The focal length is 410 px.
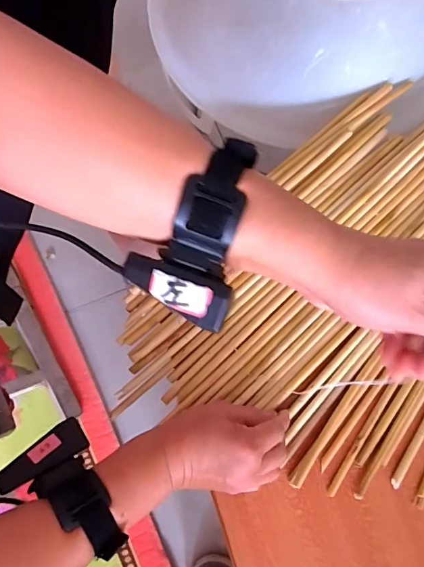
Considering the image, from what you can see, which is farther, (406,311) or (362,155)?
(362,155)

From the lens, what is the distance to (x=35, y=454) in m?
0.319

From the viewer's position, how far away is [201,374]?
1.385ft

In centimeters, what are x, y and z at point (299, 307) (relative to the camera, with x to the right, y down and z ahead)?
(9.2, 2.7, 42.9)

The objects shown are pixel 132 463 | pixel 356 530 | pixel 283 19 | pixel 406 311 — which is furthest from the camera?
pixel 283 19

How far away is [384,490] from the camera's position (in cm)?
39.2

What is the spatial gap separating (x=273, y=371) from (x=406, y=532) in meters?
0.207

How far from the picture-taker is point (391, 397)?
408 millimetres

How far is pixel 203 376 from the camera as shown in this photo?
1.381 ft

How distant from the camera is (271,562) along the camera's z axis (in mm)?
379

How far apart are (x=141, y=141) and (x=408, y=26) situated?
40.6 centimetres

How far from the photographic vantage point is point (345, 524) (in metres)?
0.385

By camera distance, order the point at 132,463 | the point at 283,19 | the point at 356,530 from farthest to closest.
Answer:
the point at 283,19
the point at 356,530
the point at 132,463

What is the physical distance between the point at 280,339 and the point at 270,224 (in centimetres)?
21.1

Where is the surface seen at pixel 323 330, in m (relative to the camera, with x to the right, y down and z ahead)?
(0.117, 0.051, 0.423)

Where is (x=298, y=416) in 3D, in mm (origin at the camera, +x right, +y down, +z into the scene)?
(90, 138, 410)

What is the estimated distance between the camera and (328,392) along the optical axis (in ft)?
1.345

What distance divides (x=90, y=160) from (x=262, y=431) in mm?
251

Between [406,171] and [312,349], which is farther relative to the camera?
[406,171]

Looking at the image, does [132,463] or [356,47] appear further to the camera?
[356,47]

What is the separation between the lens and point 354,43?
0.480 meters

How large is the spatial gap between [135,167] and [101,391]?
50.7 centimetres

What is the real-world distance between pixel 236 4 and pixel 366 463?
512mm
